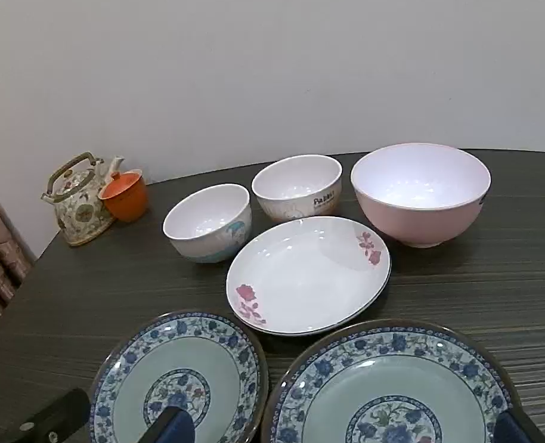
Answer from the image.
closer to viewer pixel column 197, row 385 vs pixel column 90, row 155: Pixel column 197, row 385.
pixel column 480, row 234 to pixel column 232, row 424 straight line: 31.0 cm.
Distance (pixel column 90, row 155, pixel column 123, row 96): 11.9 cm.
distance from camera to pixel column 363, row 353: 25.8 cm.
